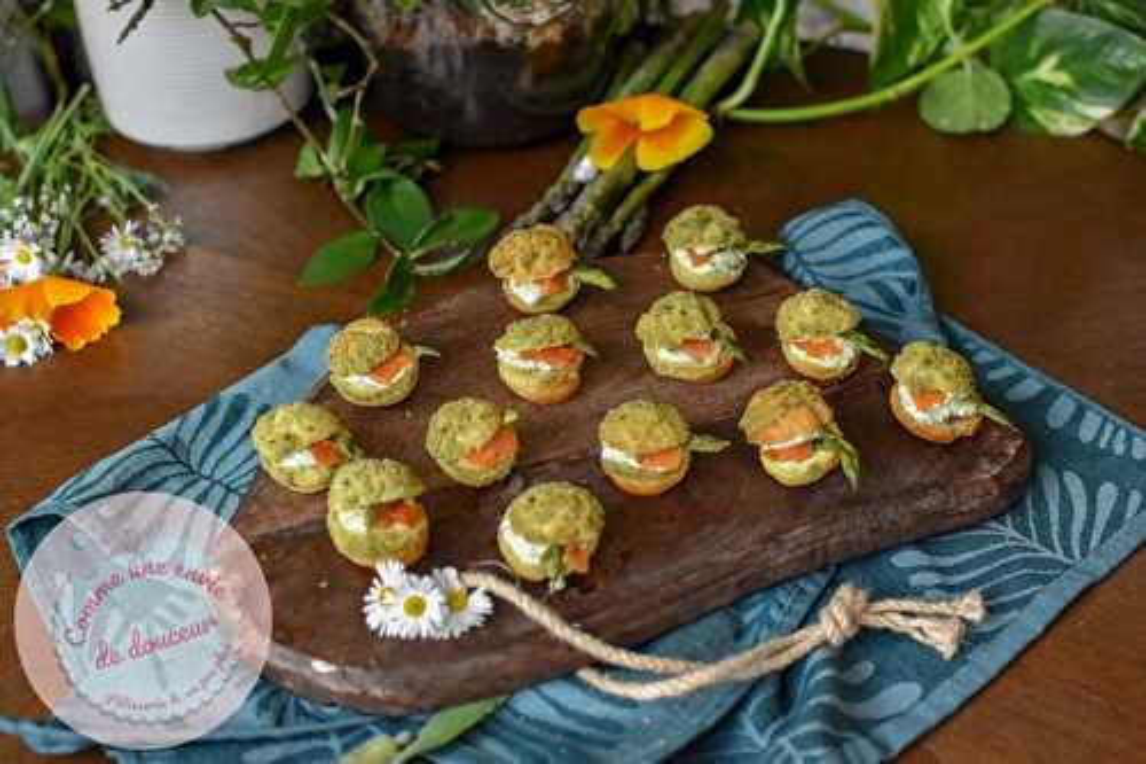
Operator: Which is the closer of the two, the orange poppy flower at (645,131) or the rope loop at (750,659)? Tell me briefly.
Robot: Closer: the rope loop
Operator: I wonder if the spot at pixel (1140,531) is further away from the camera than the spot at pixel (1062,281). Return a boolean.
Robot: False
Operator: Tell which is farther away: the spot at pixel (505,161) or the spot at pixel (1034,521). Tell me briefly.
Robot: Probably the spot at pixel (505,161).
Operator: What's the depth of the wooden cutting board at (642,535) in this frame, in millimeters? Answer in a sentence.
Robot: I'd say 764 mm.
